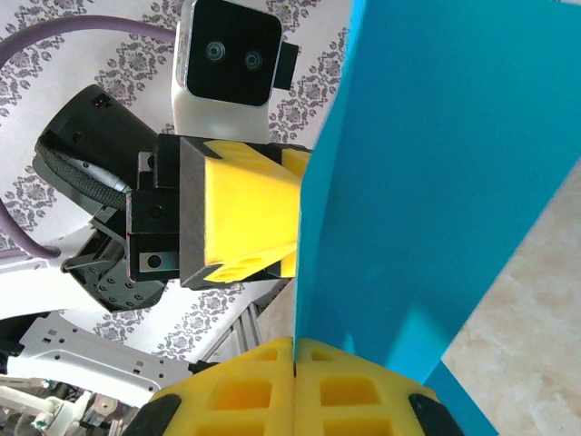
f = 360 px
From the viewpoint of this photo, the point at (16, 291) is 11.7 in away.
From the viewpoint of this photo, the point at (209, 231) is 4.2 in away.
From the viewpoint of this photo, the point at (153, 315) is 30.0 in away.
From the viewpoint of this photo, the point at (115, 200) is 8.6 in away.
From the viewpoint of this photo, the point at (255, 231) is 4.1 in away.
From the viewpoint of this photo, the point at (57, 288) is 11.3 in away.
